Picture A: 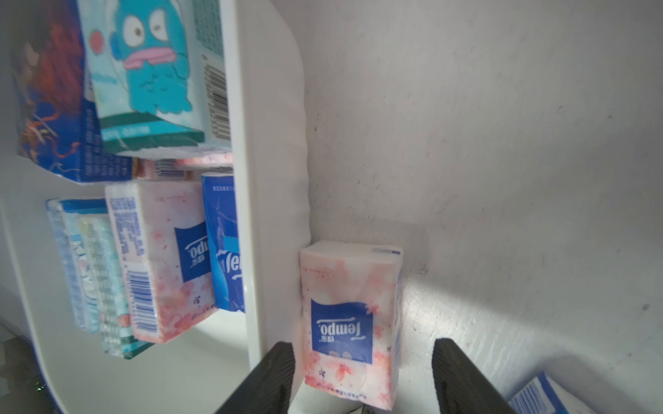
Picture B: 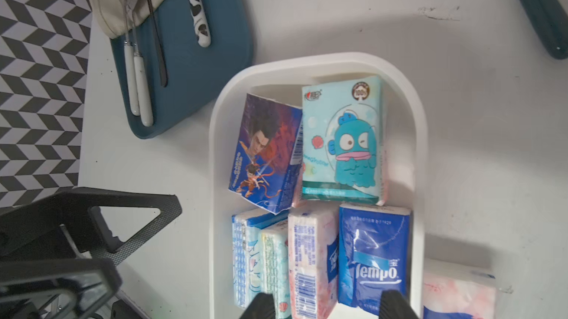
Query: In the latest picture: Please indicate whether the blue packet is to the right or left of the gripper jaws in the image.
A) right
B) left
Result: A
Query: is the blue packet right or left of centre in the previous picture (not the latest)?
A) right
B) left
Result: B
